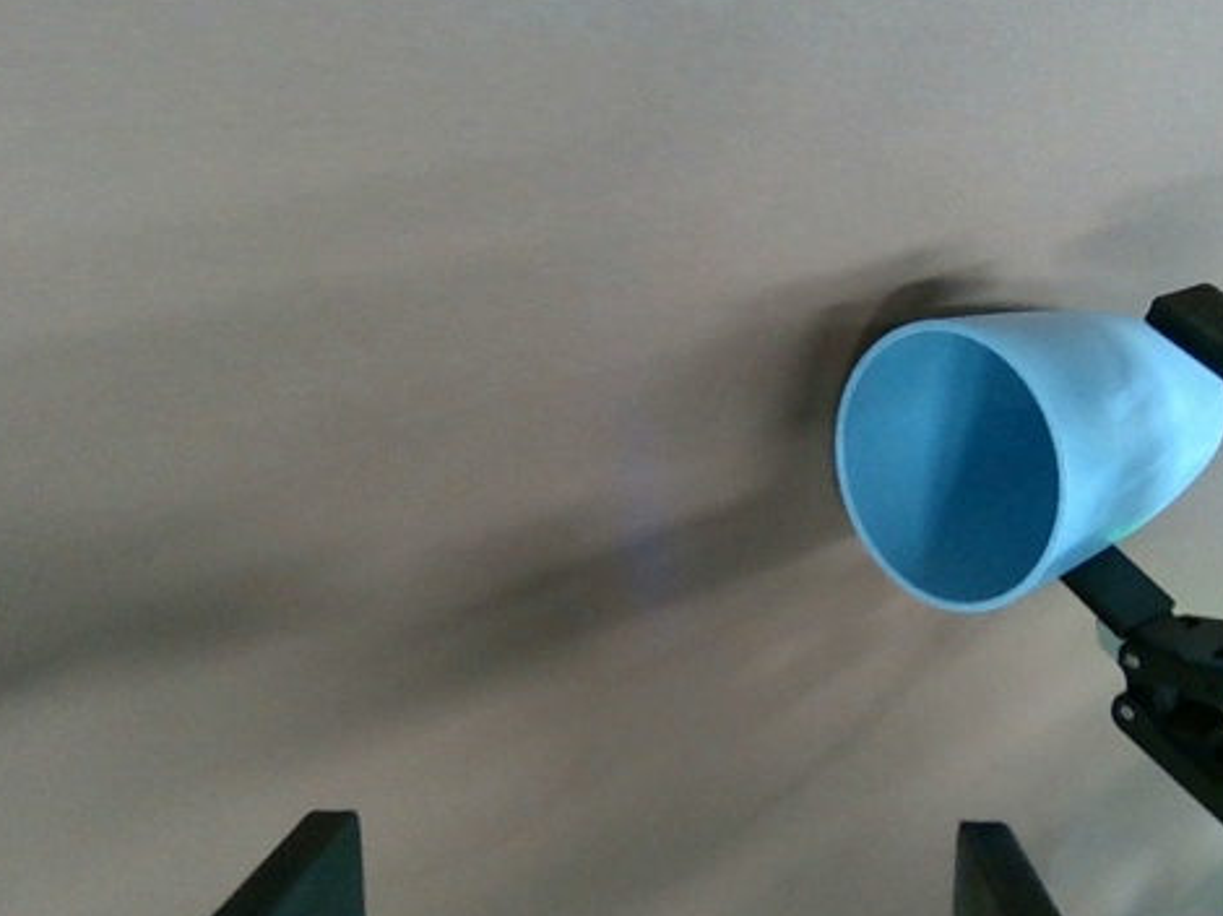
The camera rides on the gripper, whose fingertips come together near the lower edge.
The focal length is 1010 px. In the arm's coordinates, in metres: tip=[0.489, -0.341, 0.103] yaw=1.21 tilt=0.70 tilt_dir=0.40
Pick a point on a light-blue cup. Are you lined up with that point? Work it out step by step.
Light-blue cup: at (1013, 443)
Spot straight below the gripper: (447, 542)
Offset right in the picture: about 0.167 m
Offset up in the picture: about -0.013 m, after correcting for the viewing angle (in raw pixels, the point is above the landing spot)
Picture right, in the arm's axes = (cos(yaw), sin(yaw)) = (cos(1.21), sin(1.21)) = (0.353, 0.936)
Picture up, in the arm's axes = (-sin(yaw), cos(yaw)) = (-0.936, 0.353)
Move = offset right * picture right + offset up * picture up = 0.167 * (0.353, 0.936) + (-0.013) * (-0.936, 0.353) = (0.071, 0.152) m
Goal = tip + move = (0.489, -0.341) + (0.071, 0.152) = (0.560, -0.189) m
Length of the move = sqrt(0.071^2 + 0.152^2) = 0.168 m
Lined up (within 0.02 m)? 0.168 >= 0.02, so no
